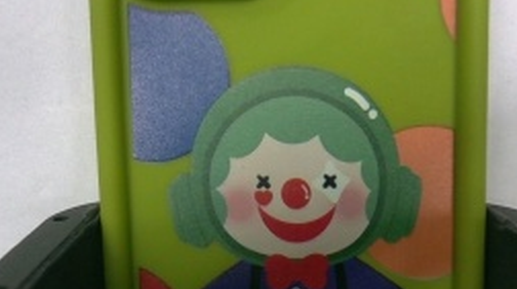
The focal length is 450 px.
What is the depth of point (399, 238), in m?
0.081
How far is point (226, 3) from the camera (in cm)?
7.7
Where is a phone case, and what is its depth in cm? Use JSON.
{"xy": [290, 66], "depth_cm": 7.8}
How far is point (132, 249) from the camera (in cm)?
8.2
